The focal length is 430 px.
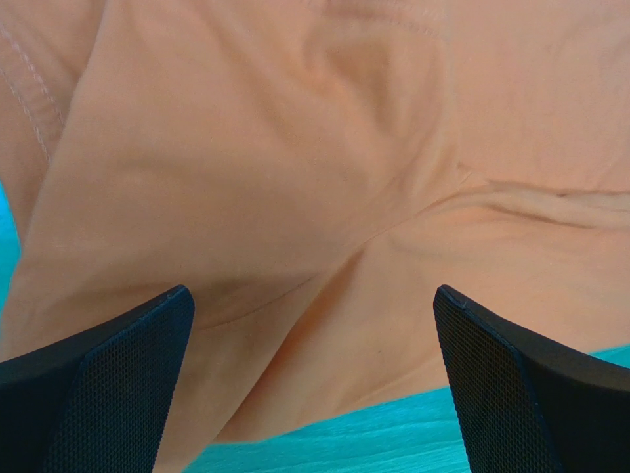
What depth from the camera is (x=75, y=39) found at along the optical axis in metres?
0.157

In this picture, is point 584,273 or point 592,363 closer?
point 592,363

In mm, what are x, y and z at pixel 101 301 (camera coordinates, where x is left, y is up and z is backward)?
(81, -24, -163)

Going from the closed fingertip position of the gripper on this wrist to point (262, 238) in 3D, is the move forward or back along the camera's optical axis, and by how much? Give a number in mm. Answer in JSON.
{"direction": "forward", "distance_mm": 29}

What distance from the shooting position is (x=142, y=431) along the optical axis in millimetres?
110

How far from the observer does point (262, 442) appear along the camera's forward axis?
0.200 meters

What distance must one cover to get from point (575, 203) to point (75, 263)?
26.3cm

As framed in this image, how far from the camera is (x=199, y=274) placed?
0.172m

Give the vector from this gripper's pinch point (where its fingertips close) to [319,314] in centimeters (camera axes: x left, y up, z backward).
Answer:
(-0.3, -1.6, -5.3)

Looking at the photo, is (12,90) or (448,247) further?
(448,247)

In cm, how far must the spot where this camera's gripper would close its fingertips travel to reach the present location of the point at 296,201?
4.7

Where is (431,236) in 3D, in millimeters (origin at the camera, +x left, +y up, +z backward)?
(-60, 0, -216)

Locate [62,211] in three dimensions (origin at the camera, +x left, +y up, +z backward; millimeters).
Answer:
(90, 9, -155)

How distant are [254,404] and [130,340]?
0.364 ft

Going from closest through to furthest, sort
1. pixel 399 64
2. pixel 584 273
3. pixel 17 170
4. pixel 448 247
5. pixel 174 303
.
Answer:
pixel 174 303
pixel 17 170
pixel 399 64
pixel 448 247
pixel 584 273

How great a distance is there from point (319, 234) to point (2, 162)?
12.0cm

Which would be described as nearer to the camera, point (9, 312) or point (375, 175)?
point (9, 312)

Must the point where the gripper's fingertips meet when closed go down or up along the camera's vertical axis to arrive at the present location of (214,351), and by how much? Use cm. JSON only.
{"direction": "down", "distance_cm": 2.9}

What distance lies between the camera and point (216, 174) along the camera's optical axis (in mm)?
167

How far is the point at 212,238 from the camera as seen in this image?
0.564 ft

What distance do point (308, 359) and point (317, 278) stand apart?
4.1 centimetres

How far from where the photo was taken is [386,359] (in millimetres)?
215

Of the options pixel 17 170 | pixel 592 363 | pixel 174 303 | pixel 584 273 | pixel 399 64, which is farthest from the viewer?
pixel 584 273

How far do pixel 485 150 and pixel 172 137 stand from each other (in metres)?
0.157

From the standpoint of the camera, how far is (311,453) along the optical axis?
0.209 meters

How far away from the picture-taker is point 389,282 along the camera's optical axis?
211 mm

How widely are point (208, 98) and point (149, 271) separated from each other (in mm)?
70
